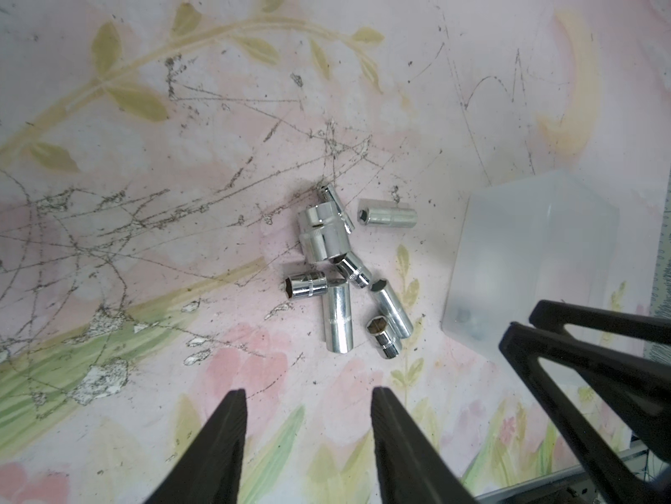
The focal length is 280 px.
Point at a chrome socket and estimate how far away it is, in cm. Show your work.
Pixel: (382, 292)
Endpoints: (376, 281), (408, 337)
Span in the image = sqrt((408 - 376)**2 + (337 - 281)**2) = 64 px
Actual span ~ 5.0 cm
Distance from the camera = focal length * actual span / span in the image = 280 * 5.0 / 64 = 21.9 cm
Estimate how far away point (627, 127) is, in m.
0.398
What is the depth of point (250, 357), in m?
0.188
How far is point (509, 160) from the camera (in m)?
0.292
